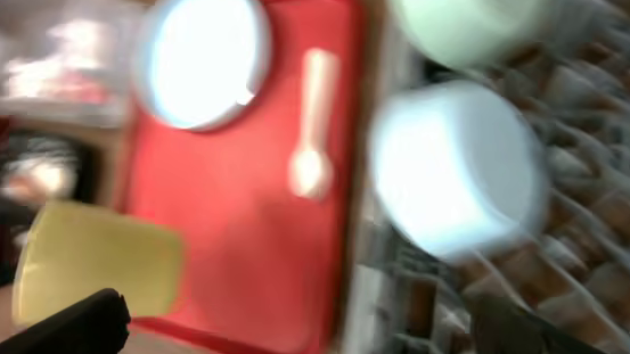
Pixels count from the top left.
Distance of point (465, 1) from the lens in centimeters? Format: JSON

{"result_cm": 23.6}

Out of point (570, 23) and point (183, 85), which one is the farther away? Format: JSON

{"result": "point (183, 85)"}

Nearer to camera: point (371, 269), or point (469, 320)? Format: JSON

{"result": "point (371, 269)"}

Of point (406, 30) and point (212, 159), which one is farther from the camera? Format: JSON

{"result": "point (212, 159)"}

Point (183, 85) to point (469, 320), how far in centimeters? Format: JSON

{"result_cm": 40.3}

